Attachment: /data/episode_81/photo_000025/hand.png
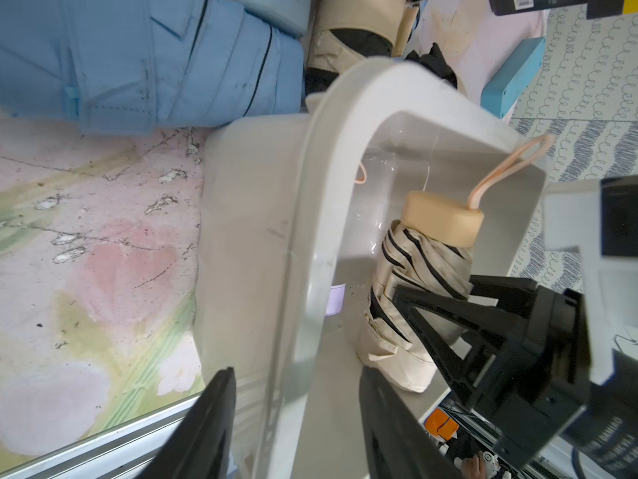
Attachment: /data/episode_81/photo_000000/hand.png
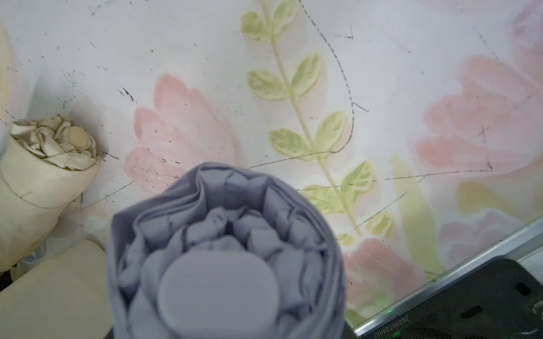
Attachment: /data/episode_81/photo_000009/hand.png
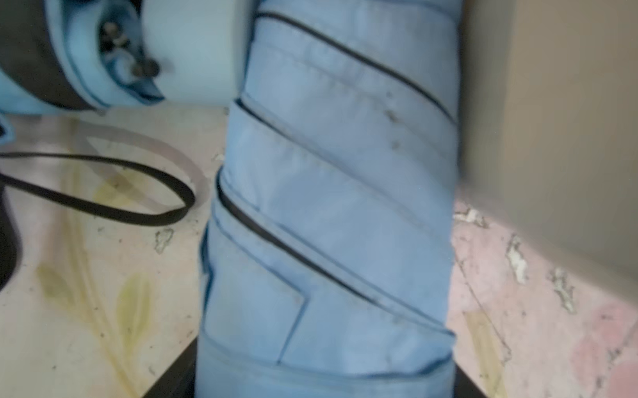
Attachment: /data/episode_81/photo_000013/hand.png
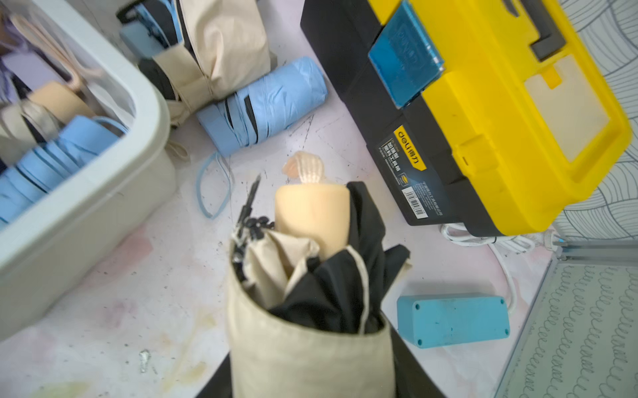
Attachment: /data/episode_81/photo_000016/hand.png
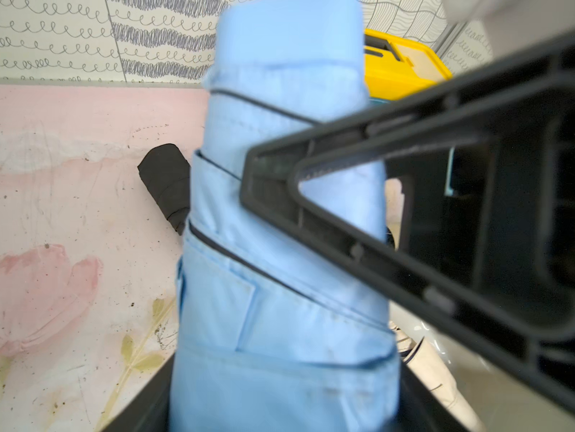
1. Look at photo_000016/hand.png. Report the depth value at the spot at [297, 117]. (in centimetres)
6
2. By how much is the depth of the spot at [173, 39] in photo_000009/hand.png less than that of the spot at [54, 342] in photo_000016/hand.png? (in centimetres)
19
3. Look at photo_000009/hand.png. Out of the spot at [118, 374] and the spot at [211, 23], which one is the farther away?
spot at [118, 374]
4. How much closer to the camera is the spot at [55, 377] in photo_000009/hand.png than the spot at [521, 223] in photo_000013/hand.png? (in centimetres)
8
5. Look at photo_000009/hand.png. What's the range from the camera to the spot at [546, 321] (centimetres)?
10
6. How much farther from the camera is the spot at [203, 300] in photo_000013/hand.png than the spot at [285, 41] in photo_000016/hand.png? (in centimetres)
17
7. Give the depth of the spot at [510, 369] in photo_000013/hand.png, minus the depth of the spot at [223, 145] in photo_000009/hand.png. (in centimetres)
27
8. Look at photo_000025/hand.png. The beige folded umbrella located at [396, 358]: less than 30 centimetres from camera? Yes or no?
yes
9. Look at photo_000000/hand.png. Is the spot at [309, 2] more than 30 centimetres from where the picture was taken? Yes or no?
no
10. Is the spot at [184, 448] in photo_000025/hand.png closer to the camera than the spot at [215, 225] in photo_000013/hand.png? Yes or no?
yes
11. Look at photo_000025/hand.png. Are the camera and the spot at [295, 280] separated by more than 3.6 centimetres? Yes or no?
yes
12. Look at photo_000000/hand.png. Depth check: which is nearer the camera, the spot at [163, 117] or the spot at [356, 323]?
spot at [163, 117]
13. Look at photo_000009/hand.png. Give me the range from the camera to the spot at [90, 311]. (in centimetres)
10
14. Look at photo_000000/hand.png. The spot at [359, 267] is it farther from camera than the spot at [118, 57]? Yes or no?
yes
